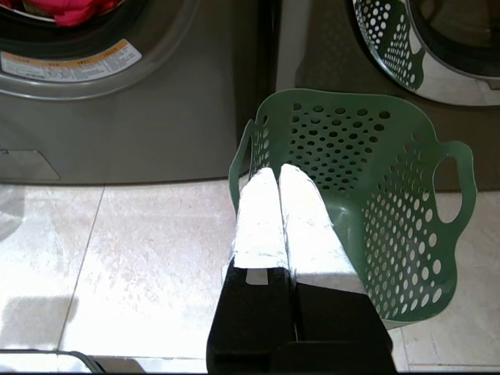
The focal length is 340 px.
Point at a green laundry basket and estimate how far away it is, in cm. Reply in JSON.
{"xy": [354, 137], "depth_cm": 65.7}
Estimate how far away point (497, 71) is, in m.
0.515
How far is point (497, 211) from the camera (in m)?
0.804
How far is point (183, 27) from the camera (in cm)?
51.2
